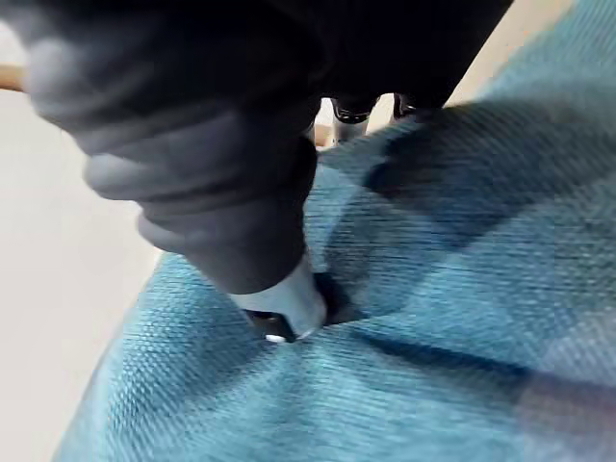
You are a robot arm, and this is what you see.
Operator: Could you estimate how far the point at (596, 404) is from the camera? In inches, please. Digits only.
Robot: 3
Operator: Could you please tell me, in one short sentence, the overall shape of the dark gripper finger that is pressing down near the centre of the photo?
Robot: It is roughly cylindrical and narrows towards its tip.
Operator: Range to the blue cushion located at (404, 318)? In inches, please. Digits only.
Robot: 4
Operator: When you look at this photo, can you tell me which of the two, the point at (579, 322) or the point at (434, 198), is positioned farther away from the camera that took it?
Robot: point at (434, 198)
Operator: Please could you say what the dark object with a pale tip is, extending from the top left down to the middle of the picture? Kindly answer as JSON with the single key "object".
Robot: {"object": "robot gripper finger"}
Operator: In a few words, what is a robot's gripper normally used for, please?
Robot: Grasping and moving objects.
